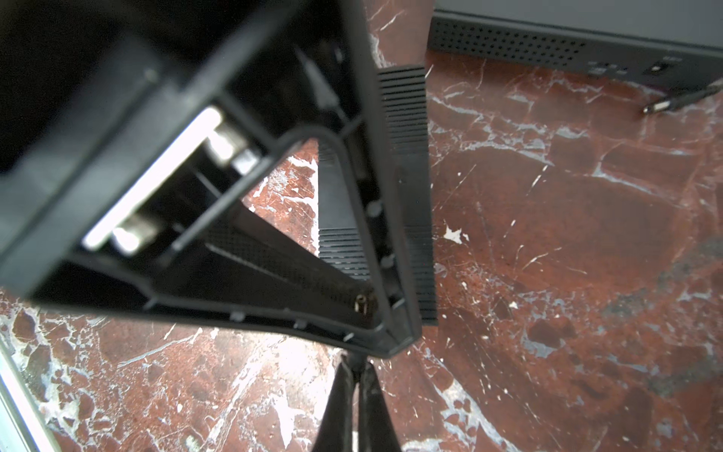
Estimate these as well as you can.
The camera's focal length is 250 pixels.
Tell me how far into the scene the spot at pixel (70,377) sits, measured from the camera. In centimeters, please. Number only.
19.6
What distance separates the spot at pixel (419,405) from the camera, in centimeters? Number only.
15.7
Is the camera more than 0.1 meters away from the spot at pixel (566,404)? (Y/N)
Y
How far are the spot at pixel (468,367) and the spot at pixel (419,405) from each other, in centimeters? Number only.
3.7
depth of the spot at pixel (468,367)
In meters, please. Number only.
0.155
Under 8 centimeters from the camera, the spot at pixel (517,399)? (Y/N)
N
